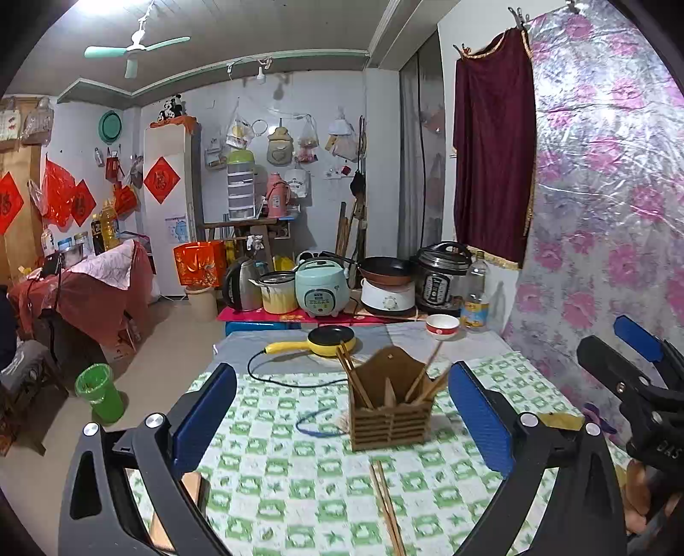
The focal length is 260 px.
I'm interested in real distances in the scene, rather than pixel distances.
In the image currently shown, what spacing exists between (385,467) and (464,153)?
122.4 centimetres

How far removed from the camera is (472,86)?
0.838 meters

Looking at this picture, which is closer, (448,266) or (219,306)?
(448,266)

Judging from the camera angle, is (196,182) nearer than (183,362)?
No

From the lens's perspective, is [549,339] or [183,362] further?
[183,362]

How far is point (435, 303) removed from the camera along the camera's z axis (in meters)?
1.027

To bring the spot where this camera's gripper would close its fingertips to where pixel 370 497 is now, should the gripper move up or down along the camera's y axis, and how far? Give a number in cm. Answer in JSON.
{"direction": "down", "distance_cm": 30.0}

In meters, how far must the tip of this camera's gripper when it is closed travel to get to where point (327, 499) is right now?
0.359

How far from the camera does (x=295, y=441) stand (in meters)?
0.452

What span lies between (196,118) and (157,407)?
242.1cm

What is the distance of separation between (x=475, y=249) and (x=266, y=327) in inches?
38.10

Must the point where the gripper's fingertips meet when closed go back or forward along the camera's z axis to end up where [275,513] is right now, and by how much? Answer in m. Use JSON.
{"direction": "forward", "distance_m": 0.161}

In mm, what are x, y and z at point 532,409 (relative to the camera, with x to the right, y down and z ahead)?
(452, 283, 460)

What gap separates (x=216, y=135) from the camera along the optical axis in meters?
2.038

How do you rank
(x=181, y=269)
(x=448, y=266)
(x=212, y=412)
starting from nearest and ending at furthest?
(x=212, y=412) → (x=448, y=266) → (x=181, y=269)

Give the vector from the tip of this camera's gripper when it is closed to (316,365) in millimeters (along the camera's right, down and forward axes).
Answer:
(-80, 181, 618)

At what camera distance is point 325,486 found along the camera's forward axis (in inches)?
13.87

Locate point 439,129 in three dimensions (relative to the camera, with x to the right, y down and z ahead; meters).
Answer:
(0.923, -1.560, 2.068)

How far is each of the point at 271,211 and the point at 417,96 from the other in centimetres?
175.4

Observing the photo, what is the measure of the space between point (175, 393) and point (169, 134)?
2155 mm

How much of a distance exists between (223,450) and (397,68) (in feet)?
9.096

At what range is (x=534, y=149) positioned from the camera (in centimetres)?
57.5

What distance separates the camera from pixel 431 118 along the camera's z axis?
79.38 inches

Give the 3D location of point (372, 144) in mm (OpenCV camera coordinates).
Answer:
(258, -1303, 2068)

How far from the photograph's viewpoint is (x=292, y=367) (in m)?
0.732

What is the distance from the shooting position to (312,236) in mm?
2551

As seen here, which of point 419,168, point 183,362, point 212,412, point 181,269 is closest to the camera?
point 212,412
